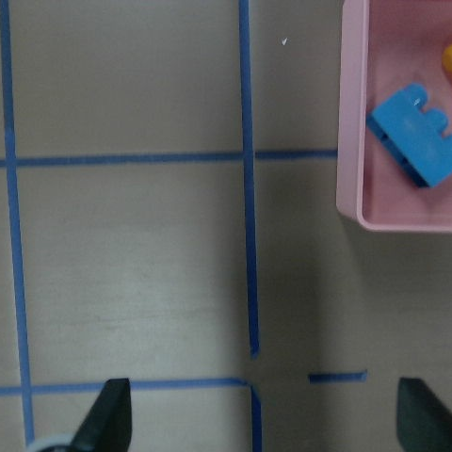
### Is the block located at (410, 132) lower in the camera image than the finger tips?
no

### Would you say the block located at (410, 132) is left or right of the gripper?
right

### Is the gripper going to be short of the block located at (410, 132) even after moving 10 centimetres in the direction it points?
yes

